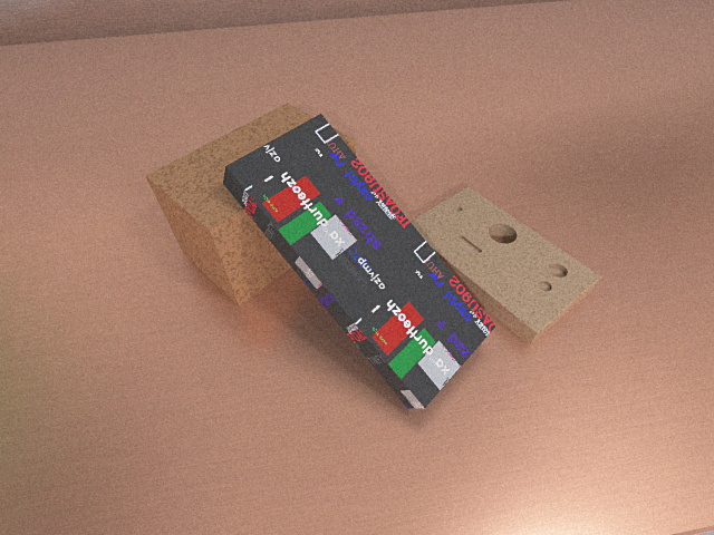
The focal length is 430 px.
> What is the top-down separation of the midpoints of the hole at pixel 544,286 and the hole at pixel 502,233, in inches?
2.4
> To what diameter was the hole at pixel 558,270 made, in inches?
0.6
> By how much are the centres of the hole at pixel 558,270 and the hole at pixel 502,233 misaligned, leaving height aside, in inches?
2.1
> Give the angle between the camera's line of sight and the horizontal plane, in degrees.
51
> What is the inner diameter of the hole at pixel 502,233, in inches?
0.9
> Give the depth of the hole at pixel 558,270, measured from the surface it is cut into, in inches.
0.2
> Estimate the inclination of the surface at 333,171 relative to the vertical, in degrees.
60
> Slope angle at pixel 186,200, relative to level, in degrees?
1
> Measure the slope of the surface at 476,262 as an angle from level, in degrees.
0
